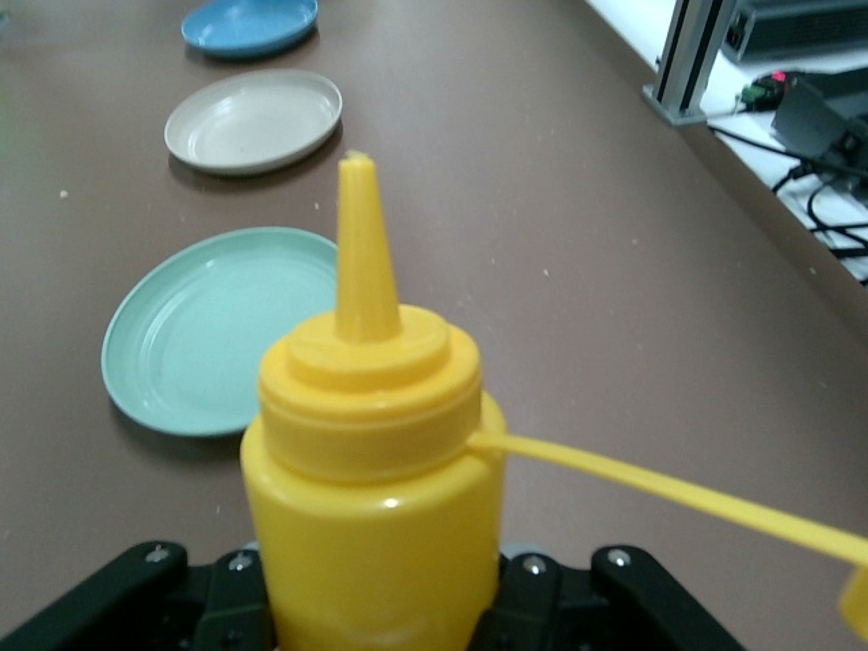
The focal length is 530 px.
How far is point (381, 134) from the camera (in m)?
0.59
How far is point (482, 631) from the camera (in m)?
0.09
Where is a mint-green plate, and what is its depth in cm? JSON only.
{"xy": [191, 332], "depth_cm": 41.6}
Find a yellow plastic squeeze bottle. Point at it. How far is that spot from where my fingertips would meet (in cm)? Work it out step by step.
Where the fingertips would meet: pixel (402, 519), depth: about 16.4 cm
Yellow plastic squeeze bottle: pixel (375, 505), depth: about 8.2 cm
Forward = object depth - fingertip depth = 8.2 - 16.4 = -8.2 cm
Right of the fingertips: about 0.1 cm
Down from the fingertips: about -3.2 cm
Straight-line distance = sqrt(forward^2 + right^2 + down^2) = sqrt((-8.2)^2 + 0.1^2 + (-3.2)^2) = 8.8 cm
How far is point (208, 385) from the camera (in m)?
0.38
